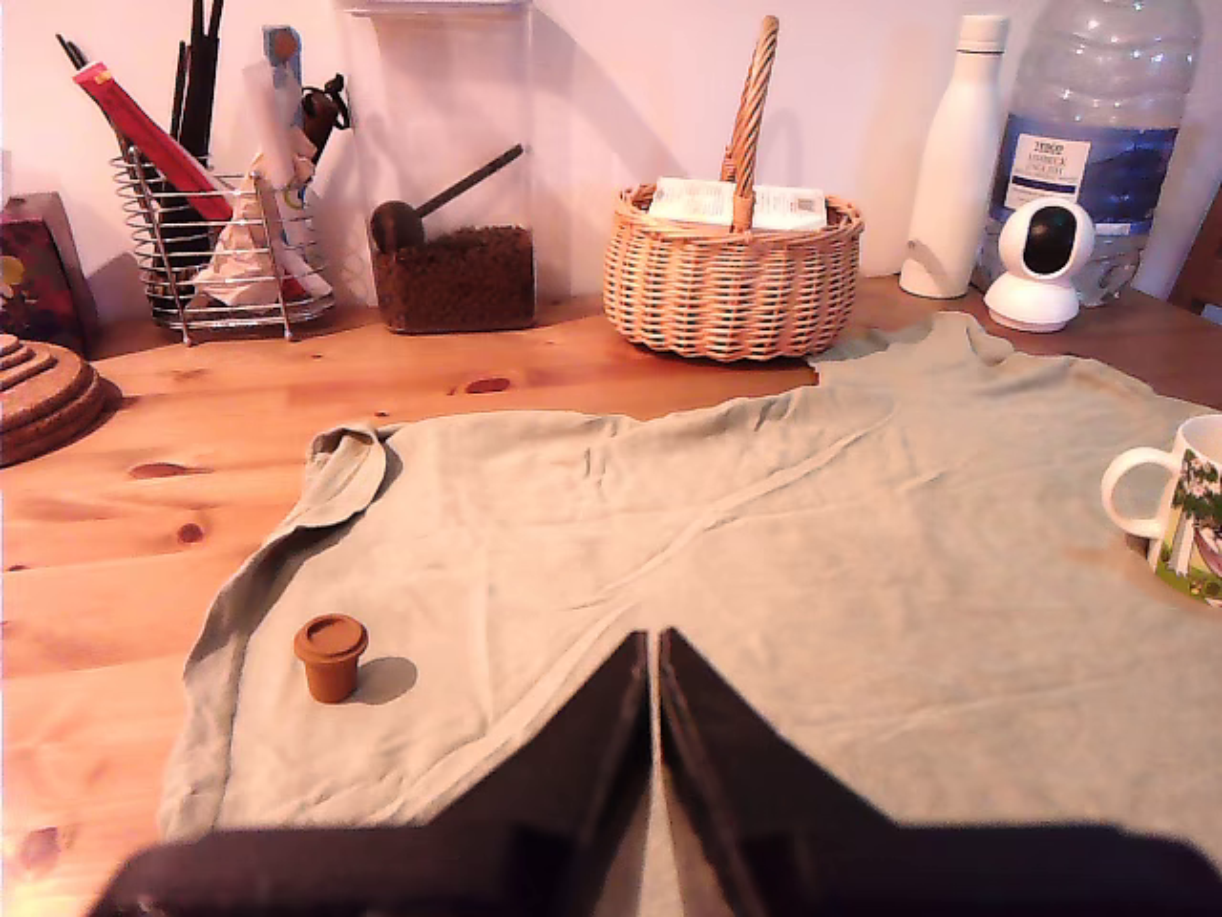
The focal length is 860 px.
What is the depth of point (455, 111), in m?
0.762
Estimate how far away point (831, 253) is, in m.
0.689
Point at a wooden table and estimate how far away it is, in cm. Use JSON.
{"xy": [113, 553], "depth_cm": 48.2}
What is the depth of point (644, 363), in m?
0.737
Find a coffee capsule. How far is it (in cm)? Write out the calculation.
Pixel: (331, 654)
Edge pixels: (331, 614), (331, 703)
Span in pixels = 703 − 614 = 89 px
Real span ≈ 3.9 cm
Depth = focal length × real span / span in pixels = 860 × 3.9 / 89 = 37.7 cm
